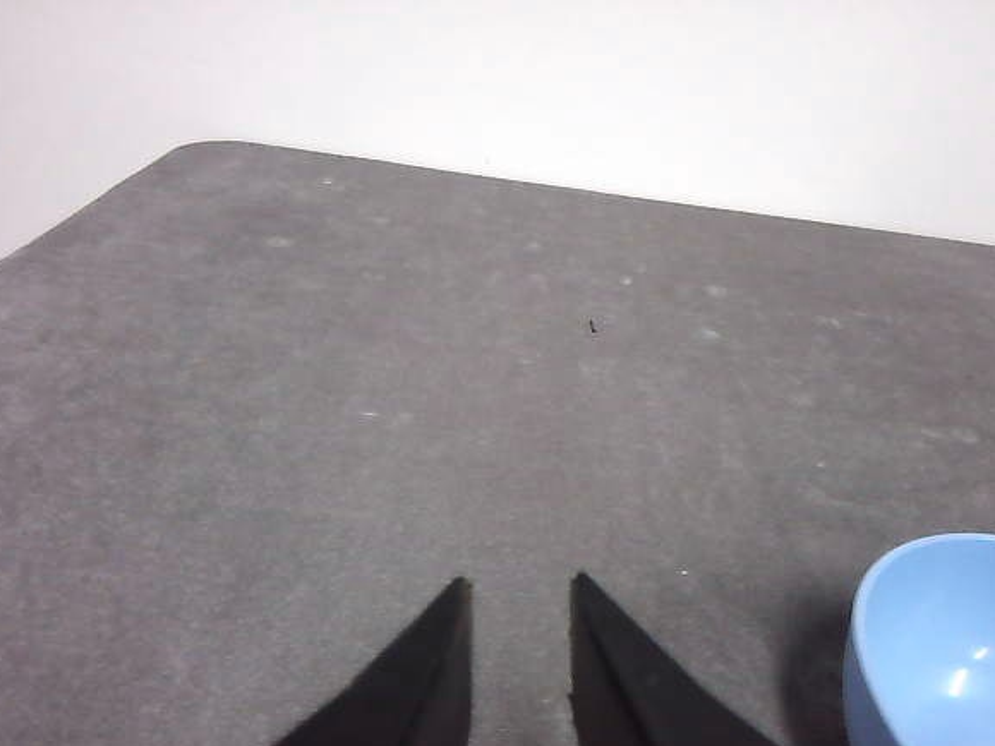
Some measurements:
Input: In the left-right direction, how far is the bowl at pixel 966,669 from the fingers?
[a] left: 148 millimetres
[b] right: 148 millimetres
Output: b
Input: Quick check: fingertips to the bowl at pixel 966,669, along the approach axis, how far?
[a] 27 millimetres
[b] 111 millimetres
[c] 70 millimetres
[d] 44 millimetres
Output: b
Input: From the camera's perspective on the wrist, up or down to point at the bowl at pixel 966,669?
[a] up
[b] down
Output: b
